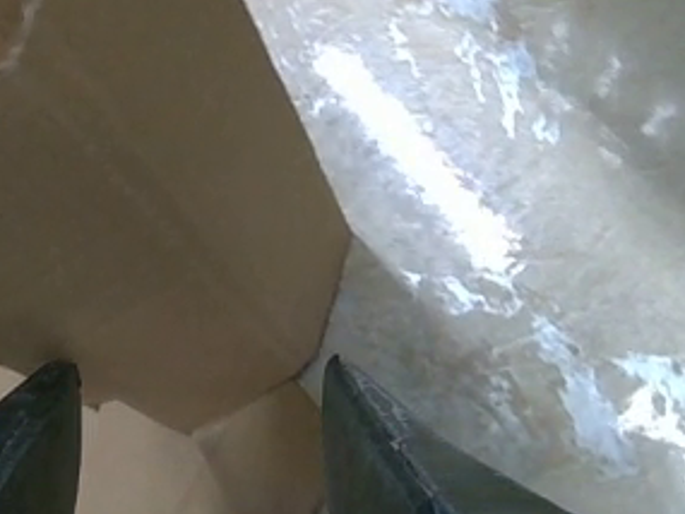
Between the spot at pixel column 222, row 123 and the spot at pixel column 503, row 75, the one that lies farther from the camera is the spot at pixel column 503, row 75.
Between the spot at pixel column 657, row 344 and the spot at pixel column 198, row 327, the nearer to the camera turns out to be the spot at pixel column 198, row 327.
The spot at pixel column 337, row 99 appears at a camera distance of 221 millimeters.
The distance between the camera and the spot at pixel column 340, row 387 comes out to 132 millimeters.
The distance from the camera to the spot at pixel column 200, row 190 is 134 millimeters.
Between the spot at pixel column 198, row 327 and the spot at pixel column 222, row 123, the distance is 40 millimeters.
